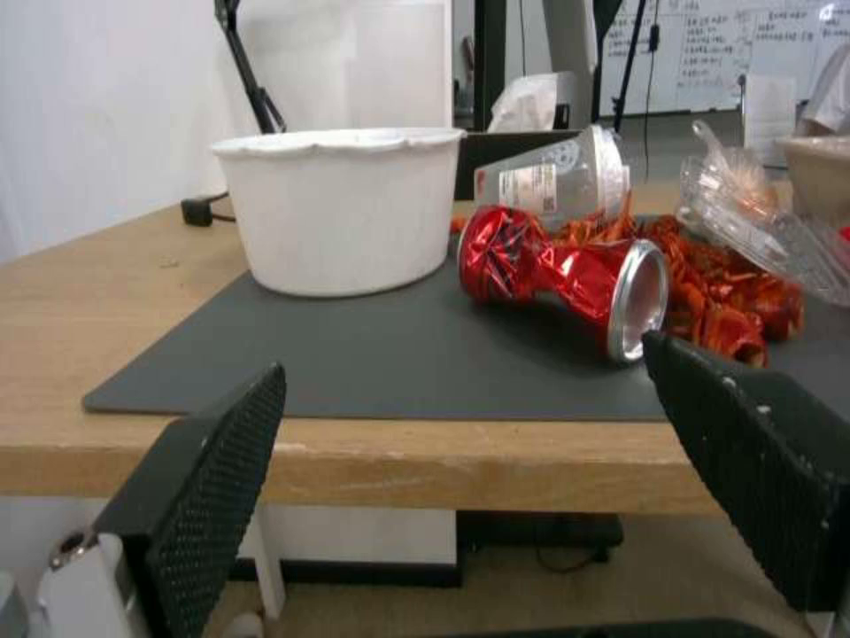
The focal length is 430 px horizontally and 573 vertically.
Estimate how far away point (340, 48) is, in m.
0.73
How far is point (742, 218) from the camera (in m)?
0.36
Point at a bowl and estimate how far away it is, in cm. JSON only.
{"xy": [343, 211], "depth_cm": 31.3}
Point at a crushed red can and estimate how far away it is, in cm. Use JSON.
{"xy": [612, 284], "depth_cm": 22.4}
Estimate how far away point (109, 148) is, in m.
0.80
